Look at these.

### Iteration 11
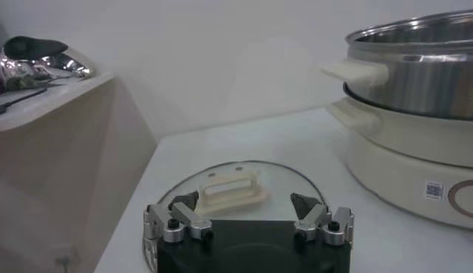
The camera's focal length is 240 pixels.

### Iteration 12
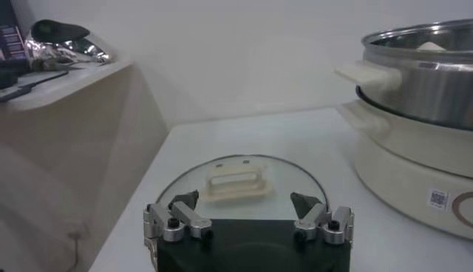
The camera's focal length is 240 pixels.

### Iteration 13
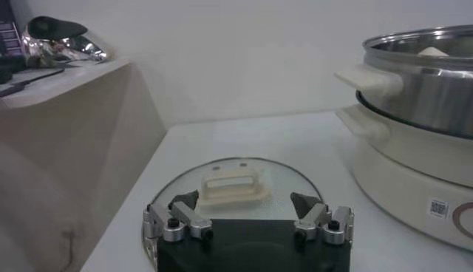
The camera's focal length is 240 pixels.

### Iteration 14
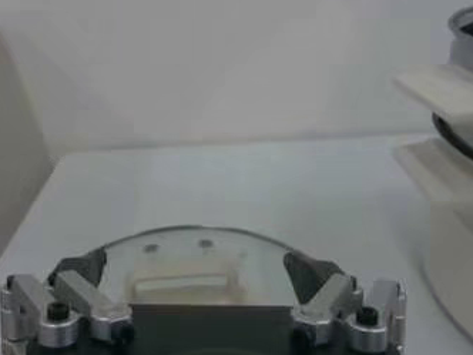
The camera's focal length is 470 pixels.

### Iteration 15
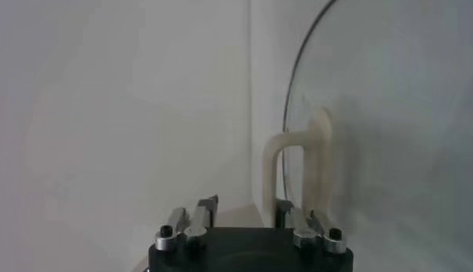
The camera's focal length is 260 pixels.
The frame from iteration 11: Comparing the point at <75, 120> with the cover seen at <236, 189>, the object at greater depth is the point at <75, 120>.
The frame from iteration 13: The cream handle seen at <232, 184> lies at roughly 36.8 cm from the camera.
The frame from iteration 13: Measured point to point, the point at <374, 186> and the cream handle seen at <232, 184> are 20.7 cm apart.
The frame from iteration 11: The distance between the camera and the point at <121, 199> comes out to 80.4 cm.
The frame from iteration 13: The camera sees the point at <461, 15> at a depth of 56.4 cm.
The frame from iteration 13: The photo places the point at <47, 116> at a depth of 72.4 cm.
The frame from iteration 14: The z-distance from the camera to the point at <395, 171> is 60.4 cm.
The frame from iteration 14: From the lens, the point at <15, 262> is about 45.9 cm away.
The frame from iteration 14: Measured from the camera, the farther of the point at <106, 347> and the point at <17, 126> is the point at <17, 126>.
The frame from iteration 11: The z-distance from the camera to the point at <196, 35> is 60.5 cm.
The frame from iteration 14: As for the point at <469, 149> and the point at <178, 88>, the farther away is the point at <178, 88>.
